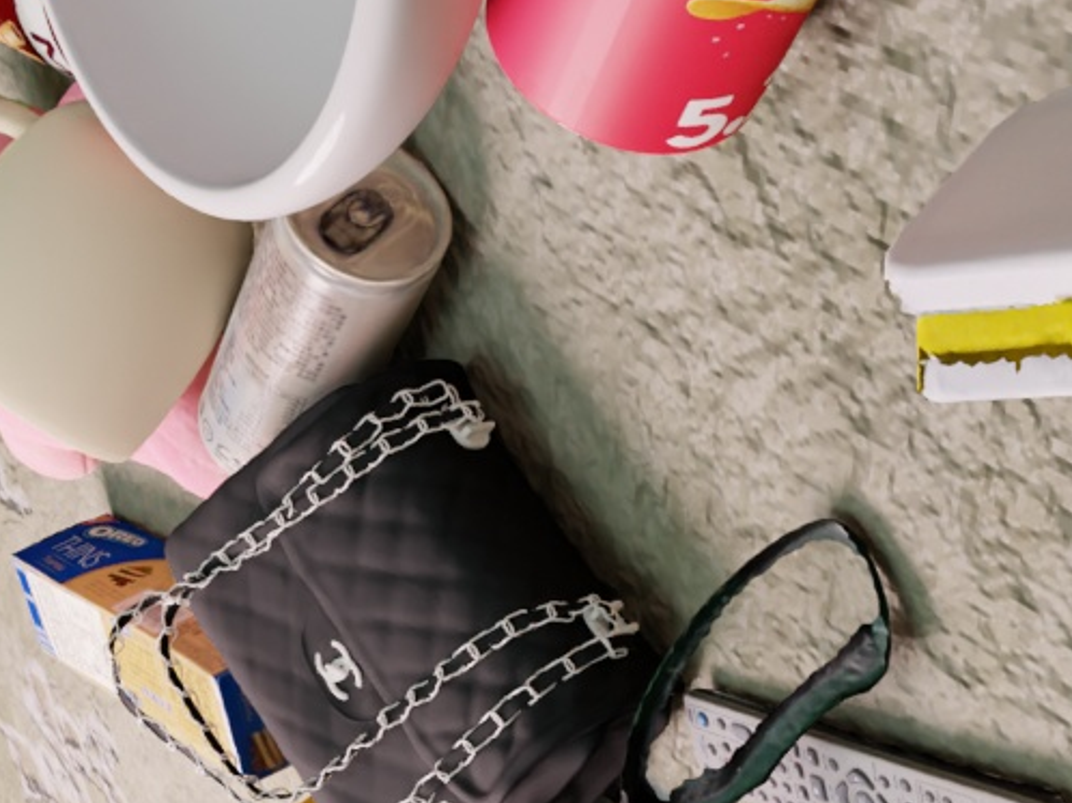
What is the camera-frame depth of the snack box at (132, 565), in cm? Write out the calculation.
Edge pixels: (105, 515), (250, 776)
True size across the view ≈ 13.0 cm
Size in pixels = √((250 - 105)² + (776 - 515)²) = 299 px
Focal length ≈ 1980 px
Depth = focal length × true size / size in pixels = 1980 × 13.0 / 299 = 86.1 cm
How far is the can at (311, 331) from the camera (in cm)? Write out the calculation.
Edge pixels: (199, 397), (448, 205)
True size across the view ≈ 10.2 cm
Size in pixels = √((448 - 199)² + (397 - 205)²) = 314 px
Depth = focal length × true size / size in pixels = 1980 × 10.2 / 314 = 64.3 cm
